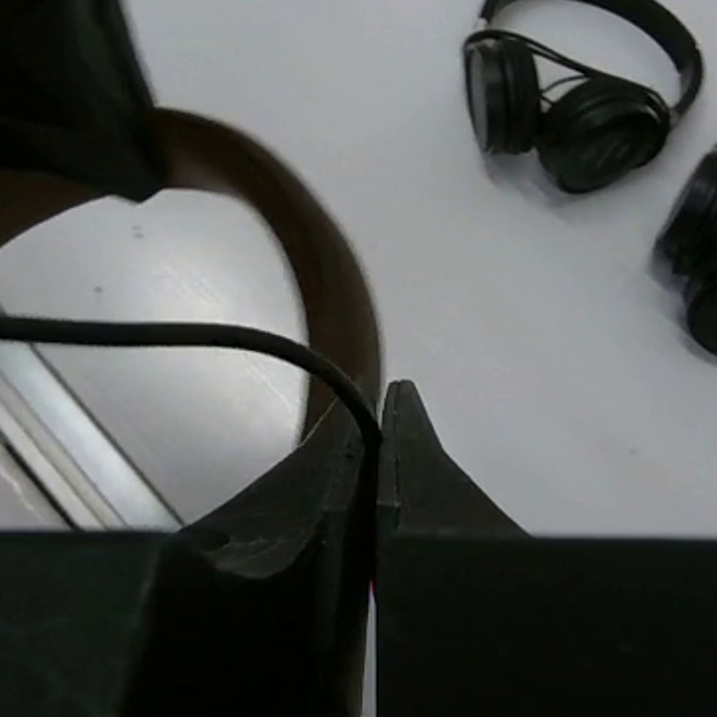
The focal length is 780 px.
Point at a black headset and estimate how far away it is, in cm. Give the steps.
Position in the image: (607, 125)
Edges: (477, 29), (672, 126)
Apparent size = sqrt((672 - 477)**2 + (126 - 29)**2) = 218 px
Actual size ~ 13.1 cm
Distance from the camera = focal length * actual size / apparent size = 780 * 13.1 / 218 = 46.9 cm
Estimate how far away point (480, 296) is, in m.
0.451
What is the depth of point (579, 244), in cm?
46.8
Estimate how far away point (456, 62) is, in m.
0.513
